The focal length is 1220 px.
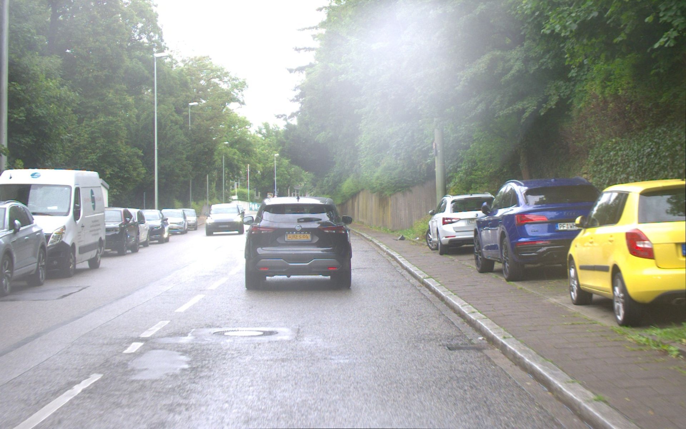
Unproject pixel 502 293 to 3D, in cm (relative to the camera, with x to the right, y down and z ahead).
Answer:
(246, 125, 1853)

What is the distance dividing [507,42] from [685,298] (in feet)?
74.9

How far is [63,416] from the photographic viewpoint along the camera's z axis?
8586 millimetres

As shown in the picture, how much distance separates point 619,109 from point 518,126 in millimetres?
9199

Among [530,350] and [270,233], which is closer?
[530,350]

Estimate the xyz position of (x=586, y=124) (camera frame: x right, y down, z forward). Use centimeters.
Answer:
(600, -208, 2988)

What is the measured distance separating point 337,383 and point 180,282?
539 inches

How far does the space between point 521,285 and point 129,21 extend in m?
57.4

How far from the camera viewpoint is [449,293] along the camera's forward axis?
19.0 metres

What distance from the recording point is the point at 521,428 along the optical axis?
321 inches

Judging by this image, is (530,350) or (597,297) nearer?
(530,350)

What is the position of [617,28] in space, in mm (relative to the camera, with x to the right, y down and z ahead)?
(4731, -3074, 20884)

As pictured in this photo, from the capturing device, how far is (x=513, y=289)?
19.0m

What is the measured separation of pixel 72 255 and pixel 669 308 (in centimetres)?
1691

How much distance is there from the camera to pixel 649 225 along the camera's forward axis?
40.3 feet

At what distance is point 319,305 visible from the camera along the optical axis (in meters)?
18.0

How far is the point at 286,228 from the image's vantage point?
20.0m

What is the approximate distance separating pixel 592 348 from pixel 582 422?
3193mm

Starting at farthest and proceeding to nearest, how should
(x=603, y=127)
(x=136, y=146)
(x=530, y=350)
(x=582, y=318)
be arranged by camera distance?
1. (x=136, y=146)
2. (x=603, y=127)
3. (x=582, y=318)
4. (x=530, y=350)

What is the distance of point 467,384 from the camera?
33.4 ft

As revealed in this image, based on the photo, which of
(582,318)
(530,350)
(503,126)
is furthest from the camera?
(503,126)

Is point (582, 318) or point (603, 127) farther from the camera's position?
point (603, 127)

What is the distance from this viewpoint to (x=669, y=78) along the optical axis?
866 inches
